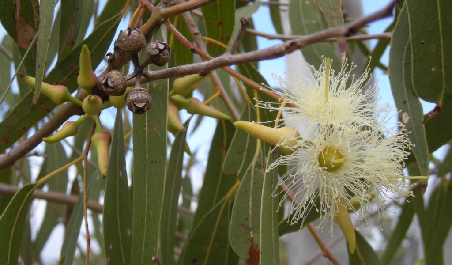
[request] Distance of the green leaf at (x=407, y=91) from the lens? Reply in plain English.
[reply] The depth is 21.6 centimetres.
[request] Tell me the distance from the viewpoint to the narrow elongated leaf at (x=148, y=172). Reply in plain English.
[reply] Around 20.9 centimetres.
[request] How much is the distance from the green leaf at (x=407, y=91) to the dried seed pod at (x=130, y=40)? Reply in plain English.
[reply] About 8.8 centimetres, straight-line.
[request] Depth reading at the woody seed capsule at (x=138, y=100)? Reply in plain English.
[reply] Estimated at 18.7 centimetres.
